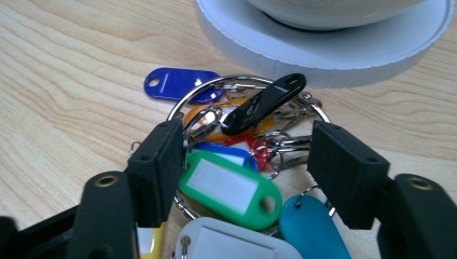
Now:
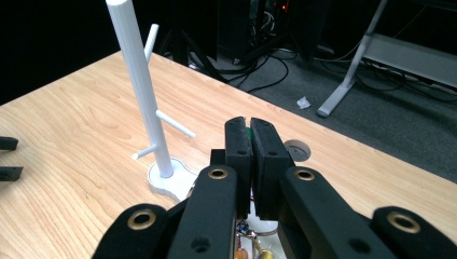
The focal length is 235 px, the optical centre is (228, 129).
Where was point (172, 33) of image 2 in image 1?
out of view
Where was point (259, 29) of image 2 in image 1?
out of view
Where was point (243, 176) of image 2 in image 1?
on the gripper
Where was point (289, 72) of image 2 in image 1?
out of view
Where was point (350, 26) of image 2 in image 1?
out of view
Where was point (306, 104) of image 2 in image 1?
out of view
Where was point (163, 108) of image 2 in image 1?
out of view
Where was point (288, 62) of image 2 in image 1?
out of view
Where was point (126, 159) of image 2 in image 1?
out of view
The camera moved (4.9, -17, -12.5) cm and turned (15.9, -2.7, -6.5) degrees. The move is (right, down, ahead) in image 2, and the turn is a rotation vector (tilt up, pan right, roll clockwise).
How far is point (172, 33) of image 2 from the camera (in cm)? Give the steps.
In image 1: out of view, so can't triangulate
Depth ≈ 146.8 cm
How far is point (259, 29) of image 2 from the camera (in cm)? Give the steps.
In image 1: out of view, so can't triangulate
Depth ≈ 170.3 cm
